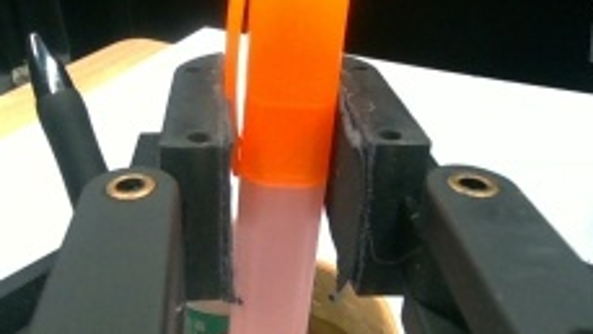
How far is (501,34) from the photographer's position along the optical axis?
3.267ft

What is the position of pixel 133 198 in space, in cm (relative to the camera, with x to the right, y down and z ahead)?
(-2.2, 0.4, 7.5)

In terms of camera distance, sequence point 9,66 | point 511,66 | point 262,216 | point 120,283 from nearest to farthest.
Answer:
1. point 120,283
2. point 262,216
3. point 511,66
4. point 9,66

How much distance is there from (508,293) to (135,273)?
0.040m

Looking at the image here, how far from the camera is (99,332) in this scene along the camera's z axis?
5.3cm

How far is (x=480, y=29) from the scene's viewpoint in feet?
3.317

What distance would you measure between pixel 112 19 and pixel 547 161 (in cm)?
124.7

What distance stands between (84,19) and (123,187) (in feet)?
4.548

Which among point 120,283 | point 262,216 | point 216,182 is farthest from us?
point 262,216

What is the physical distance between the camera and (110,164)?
0.330 metres

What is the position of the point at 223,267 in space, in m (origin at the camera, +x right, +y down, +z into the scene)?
(-0.012, 0.016, 0.091)

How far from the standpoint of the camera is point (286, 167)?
0.334 feet

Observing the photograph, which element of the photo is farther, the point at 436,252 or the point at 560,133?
the point at 560,133

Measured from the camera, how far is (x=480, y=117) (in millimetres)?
389

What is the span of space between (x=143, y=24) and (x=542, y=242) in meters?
1.441

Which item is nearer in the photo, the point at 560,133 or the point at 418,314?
the point at 418,314

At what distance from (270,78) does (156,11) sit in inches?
56.93

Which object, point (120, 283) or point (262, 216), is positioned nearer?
point (120, 283)

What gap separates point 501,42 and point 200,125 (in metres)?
1.006

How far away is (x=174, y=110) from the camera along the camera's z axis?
3.71 inches

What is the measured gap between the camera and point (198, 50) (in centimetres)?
48.3

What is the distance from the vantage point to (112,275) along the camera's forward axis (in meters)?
0.061

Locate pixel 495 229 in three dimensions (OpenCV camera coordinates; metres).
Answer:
(0.024, 0.008, 0.072)
